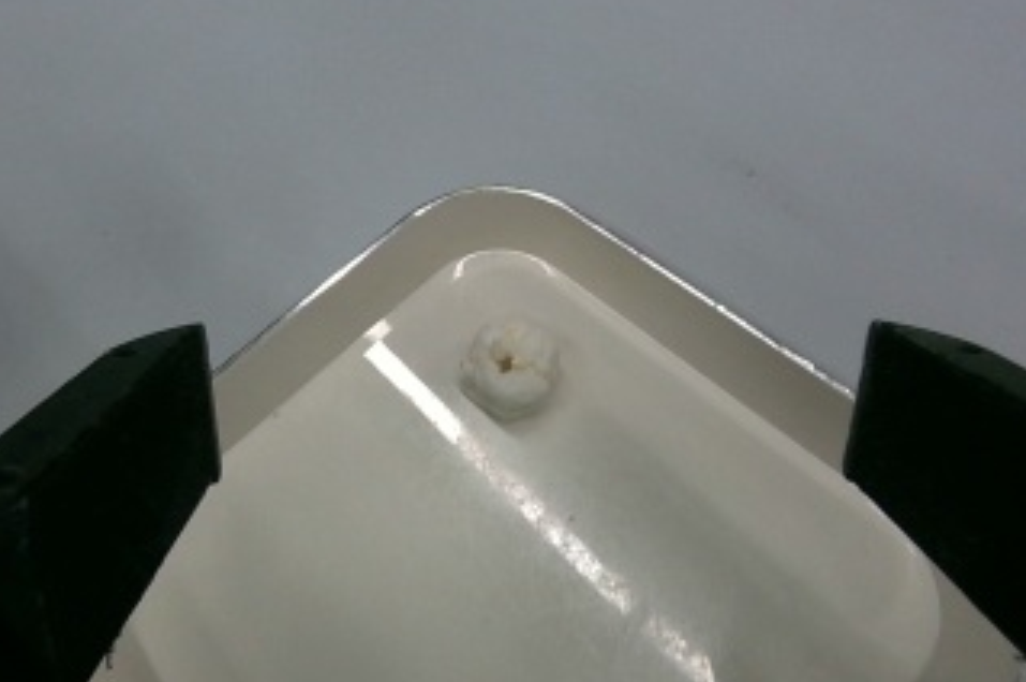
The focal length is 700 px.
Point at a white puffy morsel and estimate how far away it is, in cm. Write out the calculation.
Position in the image: (509, 365)
Endpoints: (487, 409), (535, 325)
Apparent size = sqrt((535 - 487)^2 + (409 - 325)^2) = 97 px
Actual size: about 2.2 cm
Depth = focal length * actual size / apparent size = 700 * 2.2 / 97 = 15.9 cm
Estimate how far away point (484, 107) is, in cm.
22.4
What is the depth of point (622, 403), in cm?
16.0
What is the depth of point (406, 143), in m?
0.220
